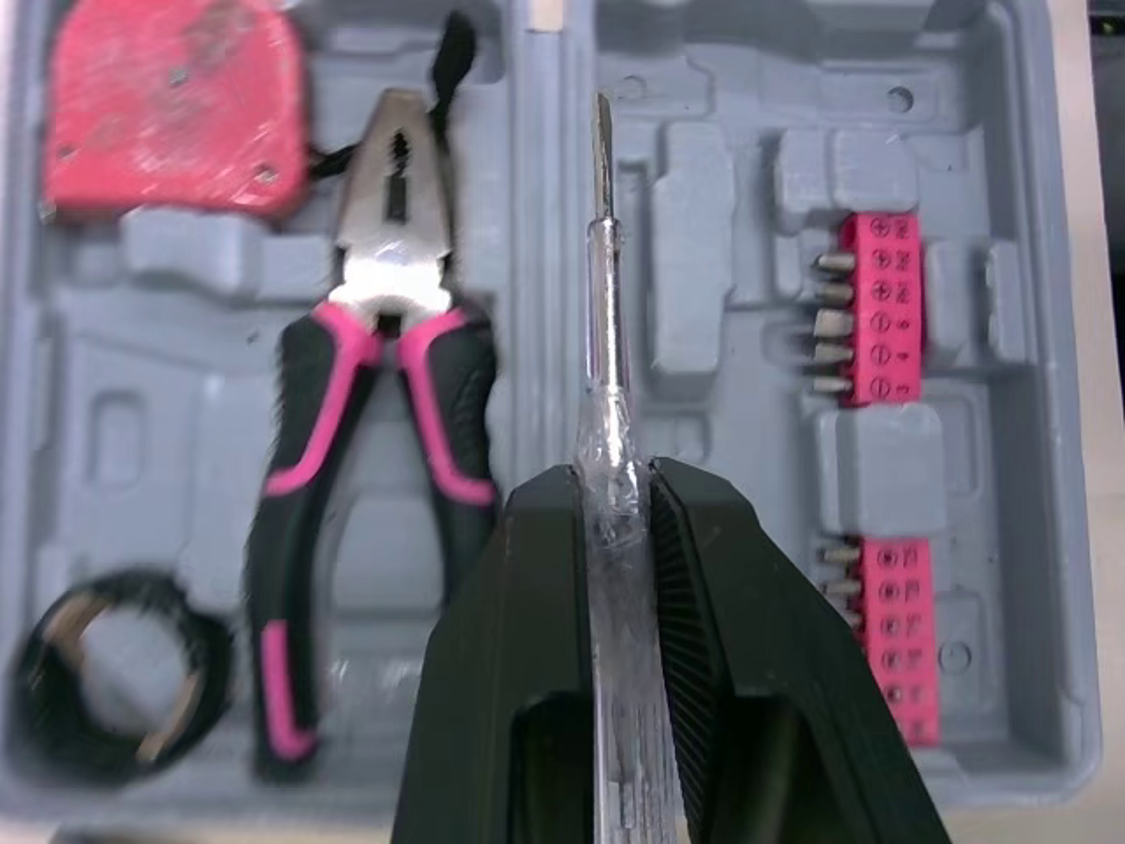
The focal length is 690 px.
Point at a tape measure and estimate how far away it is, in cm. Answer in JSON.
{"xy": [169, 97], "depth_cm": 16.7}
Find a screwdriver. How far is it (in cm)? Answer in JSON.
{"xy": [602, 264], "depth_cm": 10.9}
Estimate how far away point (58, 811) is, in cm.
15.5
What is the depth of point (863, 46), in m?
0.17
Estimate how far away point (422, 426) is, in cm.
15.4
